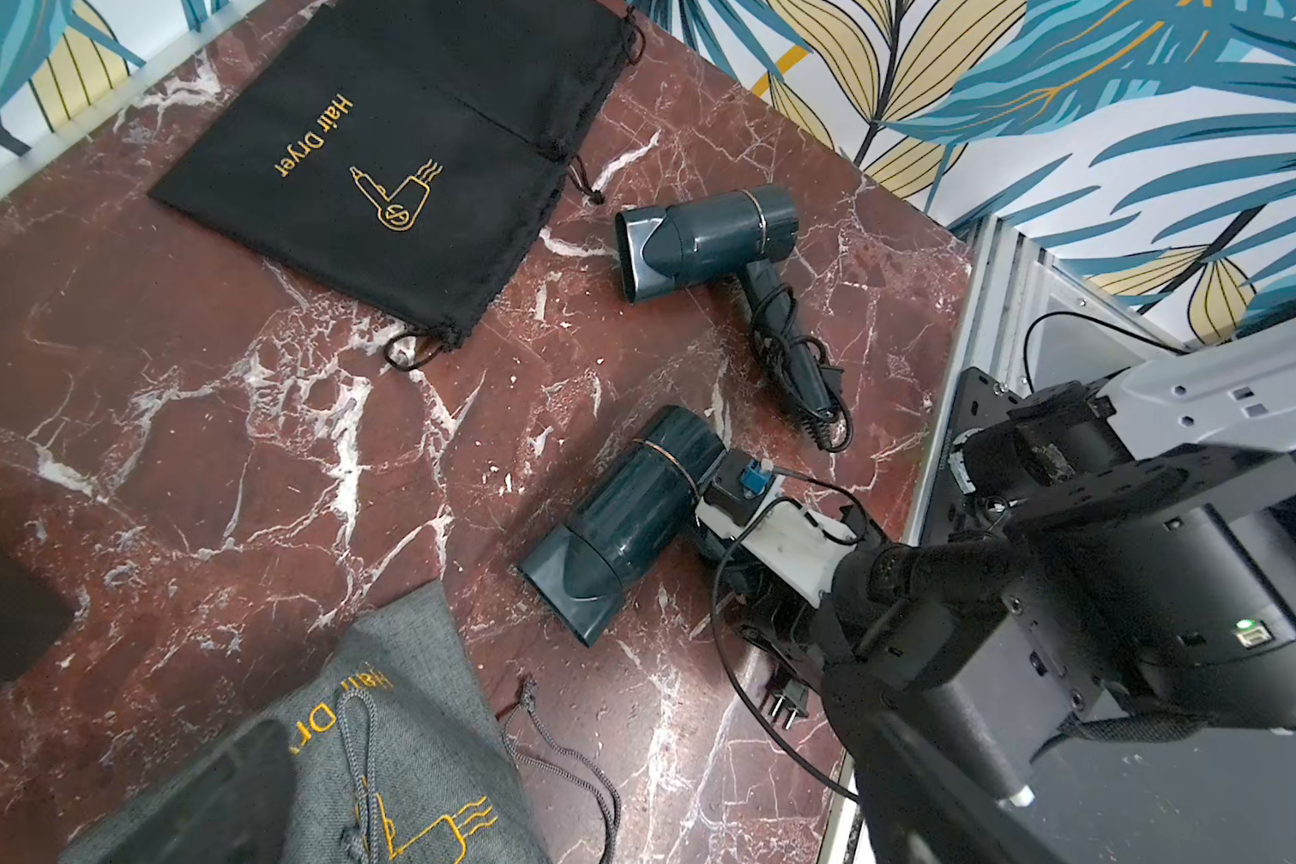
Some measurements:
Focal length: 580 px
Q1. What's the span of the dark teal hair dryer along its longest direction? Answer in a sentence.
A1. The longest measurement of the dark teal hair dryer is around 15.7cm.

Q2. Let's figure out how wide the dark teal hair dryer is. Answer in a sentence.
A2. Side to side, the width of the dark teal hair dryer is about 6.0cm.

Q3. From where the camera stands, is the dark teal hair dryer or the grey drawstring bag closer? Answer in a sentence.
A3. Comparing how far the dark teal hair dryer and the grey drawstring bag are from the camera, the nearer is the grey drawstring bag.

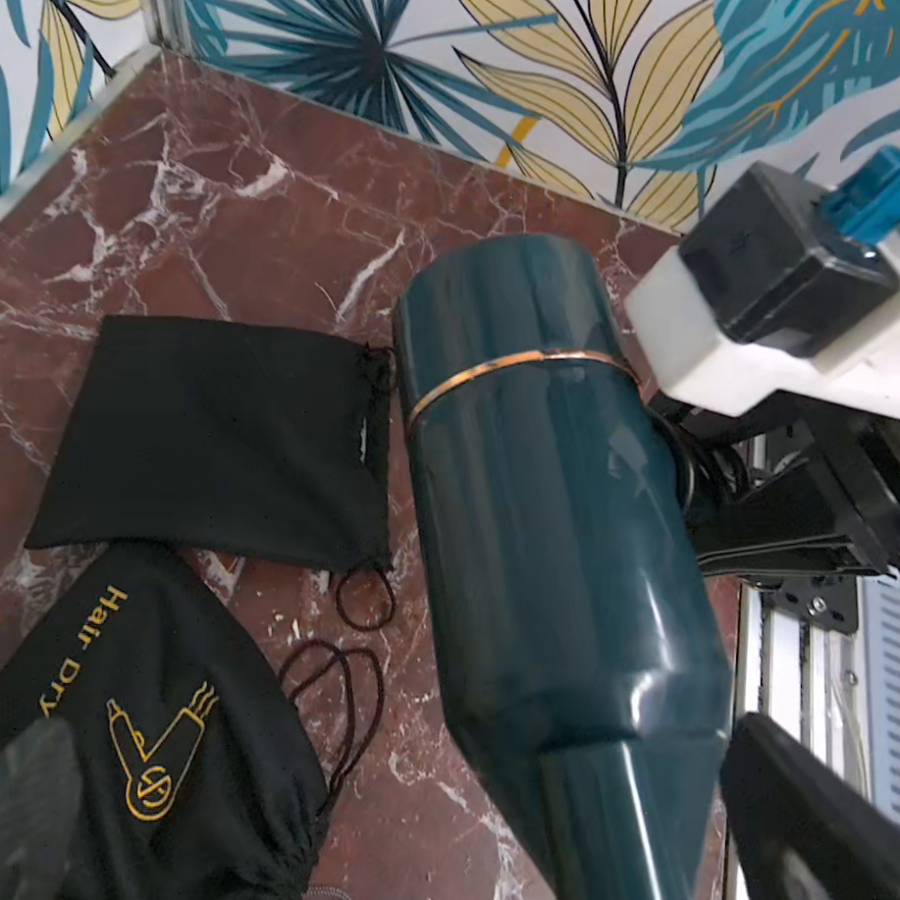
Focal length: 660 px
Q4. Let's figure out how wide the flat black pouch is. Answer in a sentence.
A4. Side to side, the width of the flat black pouch is about 24.3cm.

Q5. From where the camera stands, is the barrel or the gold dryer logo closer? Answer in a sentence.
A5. Comparing how far the barrel and the gold dryer logo are from the camera, the nearer is the barrel.

